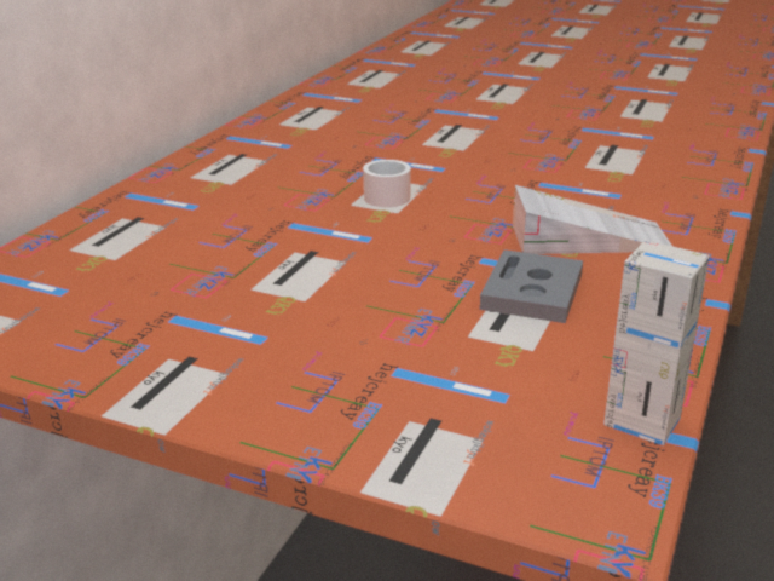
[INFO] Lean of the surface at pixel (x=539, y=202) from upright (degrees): 73
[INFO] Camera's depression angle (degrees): 29
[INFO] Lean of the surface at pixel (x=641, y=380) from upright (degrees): 0
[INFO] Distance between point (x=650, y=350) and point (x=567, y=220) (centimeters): 28.5
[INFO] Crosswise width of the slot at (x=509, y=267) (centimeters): 1.1
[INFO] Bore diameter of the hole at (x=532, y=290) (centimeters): 2.2
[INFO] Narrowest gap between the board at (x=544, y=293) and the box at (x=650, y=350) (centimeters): 11.0
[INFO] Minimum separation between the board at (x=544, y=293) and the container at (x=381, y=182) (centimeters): 16.4
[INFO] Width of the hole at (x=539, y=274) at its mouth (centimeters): 2.2
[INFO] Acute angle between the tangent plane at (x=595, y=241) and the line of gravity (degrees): 0
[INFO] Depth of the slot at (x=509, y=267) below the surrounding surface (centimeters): 1.2
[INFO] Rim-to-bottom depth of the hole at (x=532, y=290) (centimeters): 0.5
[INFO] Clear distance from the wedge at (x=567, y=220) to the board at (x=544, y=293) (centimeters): 2.6
